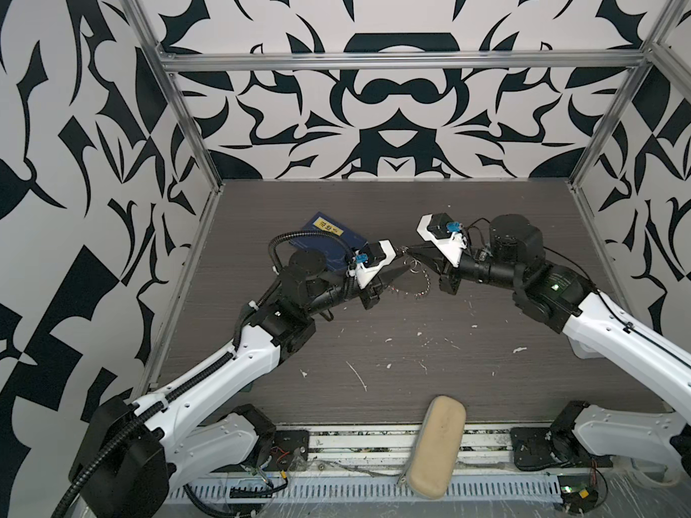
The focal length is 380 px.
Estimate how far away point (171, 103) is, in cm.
101.7
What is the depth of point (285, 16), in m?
0.88
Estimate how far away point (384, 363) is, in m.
0.87
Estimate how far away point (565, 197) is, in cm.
122.1
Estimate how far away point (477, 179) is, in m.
1.25
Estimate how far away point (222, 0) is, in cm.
84.5
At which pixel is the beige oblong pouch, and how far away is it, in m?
(444, 419), 0.753 m
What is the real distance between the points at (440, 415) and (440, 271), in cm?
32.8
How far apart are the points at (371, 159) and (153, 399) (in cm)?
90.7
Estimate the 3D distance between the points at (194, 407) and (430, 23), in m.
0.88
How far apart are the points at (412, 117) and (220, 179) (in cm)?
66.9
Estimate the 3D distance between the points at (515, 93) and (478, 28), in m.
0.23
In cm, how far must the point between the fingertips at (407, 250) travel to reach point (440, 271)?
7.4
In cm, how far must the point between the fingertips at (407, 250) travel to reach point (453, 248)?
9.8
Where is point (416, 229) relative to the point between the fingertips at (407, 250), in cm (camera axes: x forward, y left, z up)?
-9.8, -0.8, 4.1
